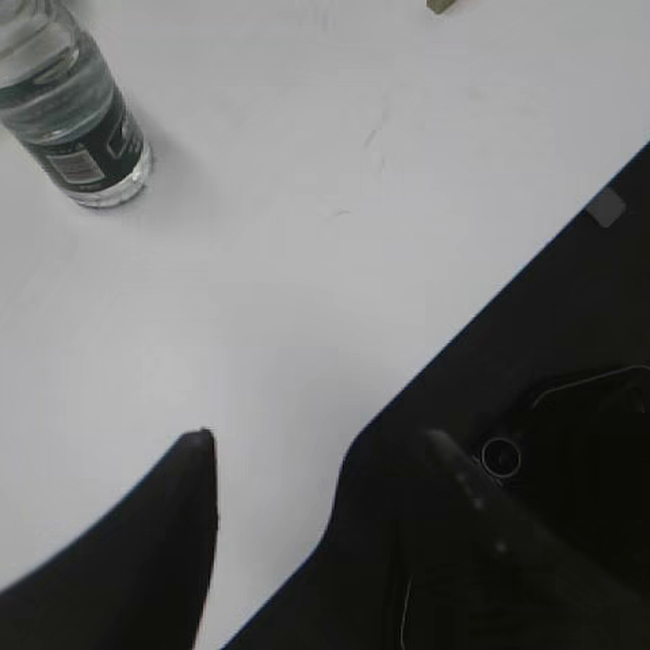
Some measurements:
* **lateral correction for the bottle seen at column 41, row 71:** left
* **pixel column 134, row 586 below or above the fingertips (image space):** below
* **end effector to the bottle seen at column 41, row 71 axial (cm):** 20.4
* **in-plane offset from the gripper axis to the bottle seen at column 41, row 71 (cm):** left: 11.3; up: 6.4
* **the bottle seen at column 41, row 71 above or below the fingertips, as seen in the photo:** above
